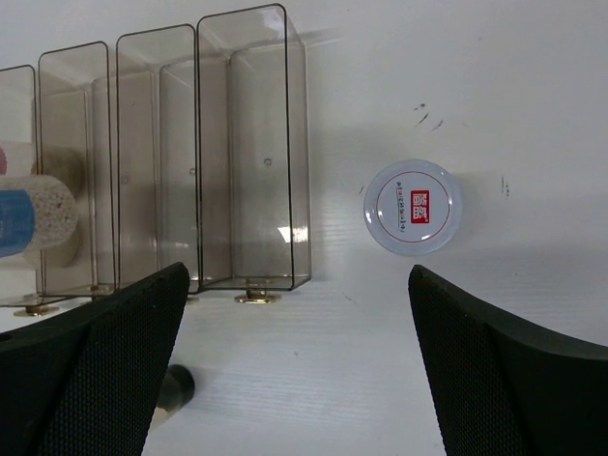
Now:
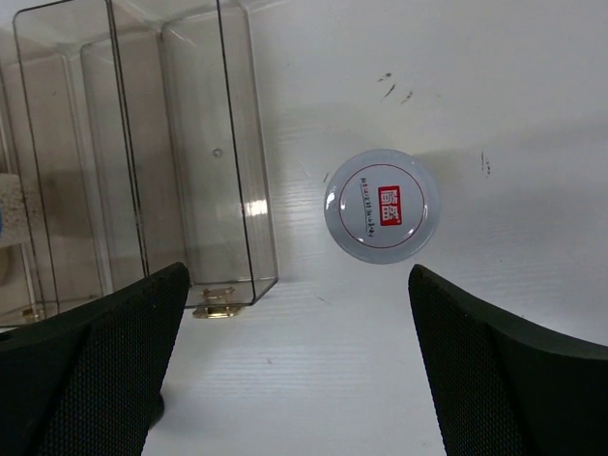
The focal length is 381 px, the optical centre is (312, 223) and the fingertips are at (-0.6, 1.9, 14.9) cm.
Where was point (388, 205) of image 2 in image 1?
[419, 206]
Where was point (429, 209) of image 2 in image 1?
[453, 212]
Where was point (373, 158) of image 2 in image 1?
[408, 167]
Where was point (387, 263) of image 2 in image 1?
[413, 256]
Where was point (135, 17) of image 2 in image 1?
[213, 45]
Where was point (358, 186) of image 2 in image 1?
[394, 189]
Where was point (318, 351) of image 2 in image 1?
[341, 346]
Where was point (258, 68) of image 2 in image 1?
[310, 92]
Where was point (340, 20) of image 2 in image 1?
[384, 57]
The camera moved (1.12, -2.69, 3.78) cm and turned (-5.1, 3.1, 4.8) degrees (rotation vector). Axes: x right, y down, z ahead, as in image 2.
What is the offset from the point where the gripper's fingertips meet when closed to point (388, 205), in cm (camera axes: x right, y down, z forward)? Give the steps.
In image 1: (419, 206)
Lens distortion: small
Without the rotation = (419, 206) rotated by (5.1, -3.1, -4.8) degrees = (395, 164)
Parallax in y = 164 − 205 = -41 px
Pixels from centre = 164 − 223 = -59 px
Depth = (focal length × move down − pixels from centre × move ahead) / parallax = (381 × (-2.69) − (-59) × 3.78) / (-41) = (-1024.89 − (-223.02)) / (-41) = -801.87 / (-41) = 19.6 cm
Right of the camera = (x − centre x) × depth / focal length = (388 − 312) × 19.6 / 381 = 3.9 cm
Down from the camera = (y − centre y) × depth / focal length = (205 − 223) × 19.6 / 381 = -0.9 cm
Offset = (right, down, depth) − fingertips = (3.9, -0.9, 19.6) − (-0.6, 1.9, 14.9) = (4.5, -2.8, 4.7) cm
Is that point where the fingertips would close? no
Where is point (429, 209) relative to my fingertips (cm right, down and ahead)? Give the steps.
In image 1: (453, 212)
Lens distortion: small
Without the rotation = (453, 212) rotated by (5.1, -3.1, -4.8) degrees = (428, 168)
Parallax in y = 168 − 209 = -41 px
Pixels from centre = 168 − 223 = -55 px
Depth = (focal length × move down − pixels from centre × move ahead) / parallax = (381 × (-2.69) − (-55) × 3.78) / (-41) = (-1024.89 − (-207.9)) / (-41) = -816.99 / (-41) = 19.9 cm
Right of the camera = (x − centre x) × depth / focal length = (429 − 312) × 19.9 / 381 = 6.1 cm
Down from the camera = (y − centre y) × depth / focal length = (209 − 223) × 19.9 / 381 = -0.7 cm
Offset = (right, down, depth) − fingertips = (6.1, -0.7, 19.9) − (-0.6, 1.9, 14.9) = (6.7, -2.6, 5.0) cm
Is that point where the fingertips would close? no
